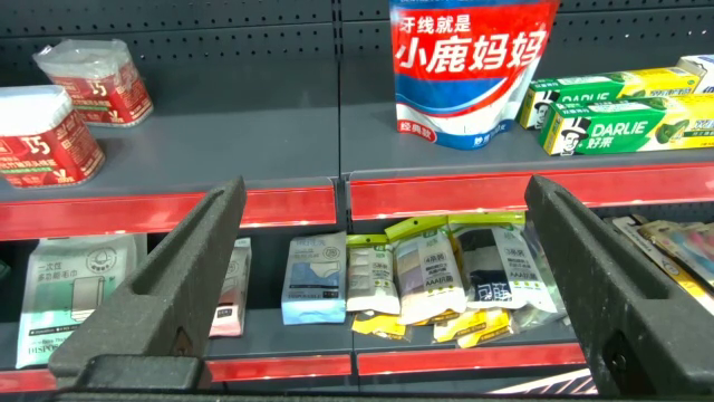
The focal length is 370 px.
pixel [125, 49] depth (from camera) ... 42 cm.
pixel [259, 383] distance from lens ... 71 cm.
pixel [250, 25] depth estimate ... 55 cm.
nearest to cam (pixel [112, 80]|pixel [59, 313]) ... Pixel [112, 80].
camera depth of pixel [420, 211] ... 37 cm.
